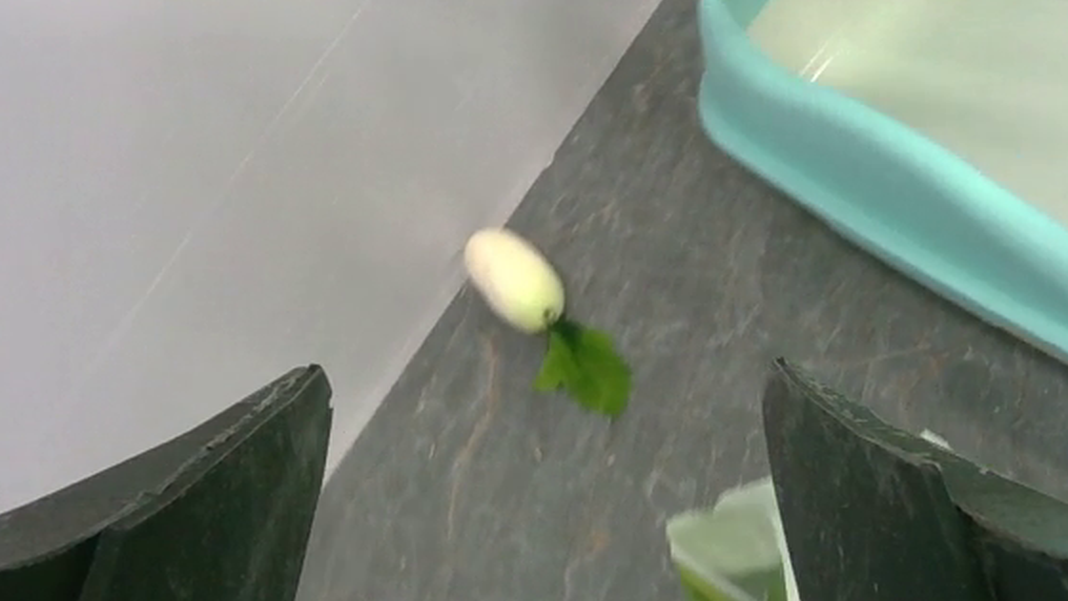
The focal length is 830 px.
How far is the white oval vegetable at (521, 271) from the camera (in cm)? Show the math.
Real size: about 6.1 cm
Edges: (488, 305), (539, 254)
Size in pixels = sqrt((539 - 488)^2 + (305 - 254)^2) = 72 px
Depth = focal length * real size / size in pixels = 830 * 6.1 / 72 = 70.3 cm
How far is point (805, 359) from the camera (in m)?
0.571
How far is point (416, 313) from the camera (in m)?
0.768
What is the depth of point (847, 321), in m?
0.569
